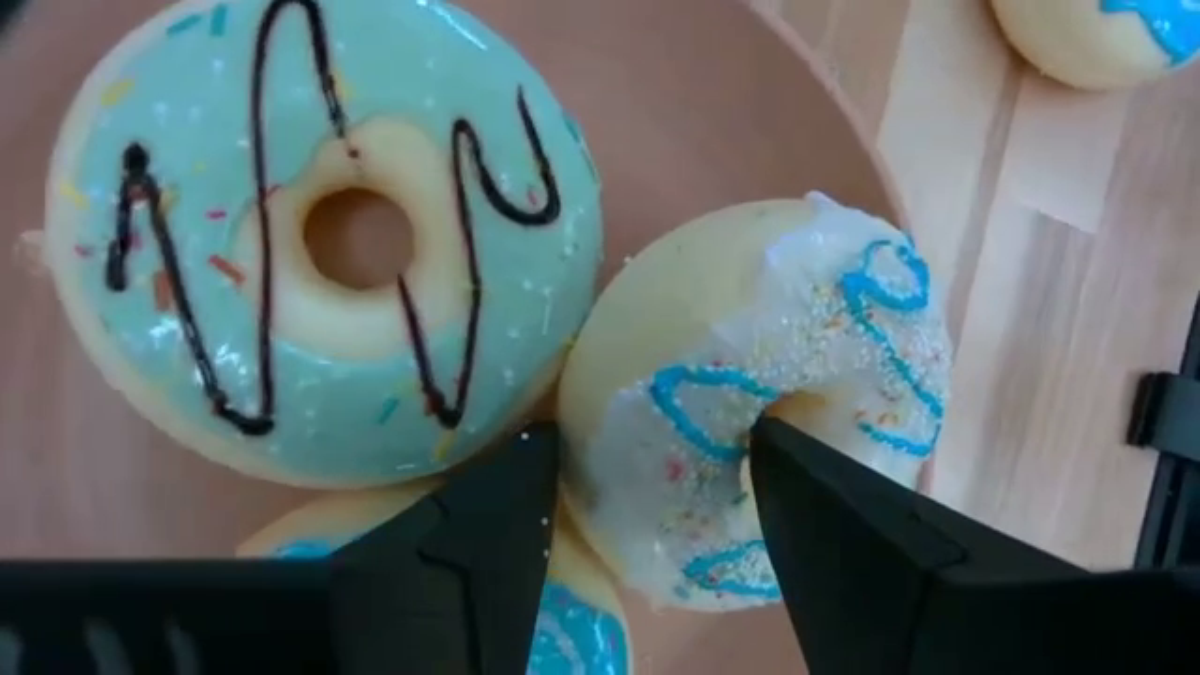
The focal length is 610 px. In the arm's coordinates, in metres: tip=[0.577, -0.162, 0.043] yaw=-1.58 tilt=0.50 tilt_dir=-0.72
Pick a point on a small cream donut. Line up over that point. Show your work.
Small cream donut: at (769, 308)
Where the gripper would land: (660, 450)
Offset right in the picture ~ 0.007 m
Offset up in the picture ~ 0.024 m
Picture right, in the arm's axes = (cos(yaw), sin(yaw)) = (cos(-1.58), sin(-1.58)) = (-0.009, -1.000)
Picture up, in the arm's axes = (-sin(yaw), cos(yaw)) = (1.000, -0.009)
Move = offset right * picture right + offset up * picture up = 0.007 * (-0.009, -1.000) + 0.024 * (1.000, -0.009) = (0.024, -0.007) m
New position = tip + move = (0.577, -0.162) + (0.024, -0.007) = (0.601, -0.169) m
Distance to move = sqrt(0.024**2 + (-0.007)**2) = 0.025 m
Lined up already (within 0.02 m)? 0.025 >= 0.02, so no
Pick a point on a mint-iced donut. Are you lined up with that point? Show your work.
Mint-iced donut: at (265, 104)
Where the gripper would land: (660, 450)
Offset right in the picture ~ -0.061 m
Offset up in the picture ~ 0.051 m
Picture right, in the arm's axes = (cos(yaw), sin(yaw)) = (cos(-1.58), sin(-1.58)) = (-0.009, -1.000)
Picture up, in the arm's axes = (-sin(yaw), cos(yaw)) = (1.000, -0.009)
Move = offset right * picture right + offset up * picture up = -0.061 * (-0.009, -1.000) + 0.051 * (1.000, -0.009) = (0.052, 0.061) m
New position = tip + move = (0.577, -0.162) + (0.052, 0.061) = (0.629, -0.101) m
Distance to move = sqrt(0.052**2 + 0.061**2) = 0.080 m
Lined up (within 0.02 m)? 0.080 >= 0.02, so no
